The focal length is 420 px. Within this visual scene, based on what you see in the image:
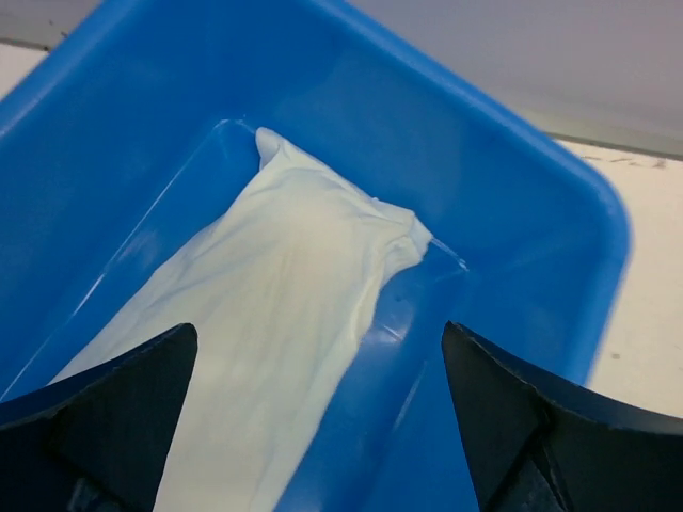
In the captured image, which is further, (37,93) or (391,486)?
(391,486)

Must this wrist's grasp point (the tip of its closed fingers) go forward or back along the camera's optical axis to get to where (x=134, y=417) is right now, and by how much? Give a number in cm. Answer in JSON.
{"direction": "back", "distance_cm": 4.8}

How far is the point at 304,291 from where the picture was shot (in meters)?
0.283

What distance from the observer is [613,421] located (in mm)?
66

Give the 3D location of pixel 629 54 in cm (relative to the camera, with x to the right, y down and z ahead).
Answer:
(22.7, -16.6, 33.3)

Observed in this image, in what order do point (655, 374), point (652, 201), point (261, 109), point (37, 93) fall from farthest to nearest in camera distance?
point (652, 201) > point (655, 374) > point (261, 109) > point (37, 93)

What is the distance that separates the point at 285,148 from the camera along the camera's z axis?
30.8 cm

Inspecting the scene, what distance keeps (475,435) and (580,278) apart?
0.161m

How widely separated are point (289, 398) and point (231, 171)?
0.565ft

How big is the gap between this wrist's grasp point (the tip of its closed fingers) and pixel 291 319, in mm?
135

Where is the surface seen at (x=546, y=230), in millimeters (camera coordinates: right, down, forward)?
(129, -19, 270)

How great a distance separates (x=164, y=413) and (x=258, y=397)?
159 millimetres

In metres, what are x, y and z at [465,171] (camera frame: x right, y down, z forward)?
(0.077, -0.058, 0.274)

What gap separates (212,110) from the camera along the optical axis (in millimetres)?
310

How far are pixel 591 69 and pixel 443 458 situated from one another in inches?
13.20

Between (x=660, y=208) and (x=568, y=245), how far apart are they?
0.779 feet

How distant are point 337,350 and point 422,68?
189 millimetres

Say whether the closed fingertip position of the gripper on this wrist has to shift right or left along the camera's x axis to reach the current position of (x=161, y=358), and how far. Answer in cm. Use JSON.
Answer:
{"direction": "left", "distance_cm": 4.4}

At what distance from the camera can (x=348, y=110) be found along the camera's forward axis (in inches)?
10.98

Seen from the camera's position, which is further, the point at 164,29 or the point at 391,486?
the point at 391,486

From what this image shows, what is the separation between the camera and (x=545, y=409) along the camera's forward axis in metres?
0.078

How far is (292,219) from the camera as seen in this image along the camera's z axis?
291 mm

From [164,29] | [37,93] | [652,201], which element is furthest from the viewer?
[652,201]

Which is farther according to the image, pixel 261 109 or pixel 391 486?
pixel 261 109

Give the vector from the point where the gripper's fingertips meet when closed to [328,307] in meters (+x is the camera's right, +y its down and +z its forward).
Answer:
(-0.006, 0.009, 0.141)

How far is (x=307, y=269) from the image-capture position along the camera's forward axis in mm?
286

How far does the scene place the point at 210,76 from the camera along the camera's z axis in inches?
11.13
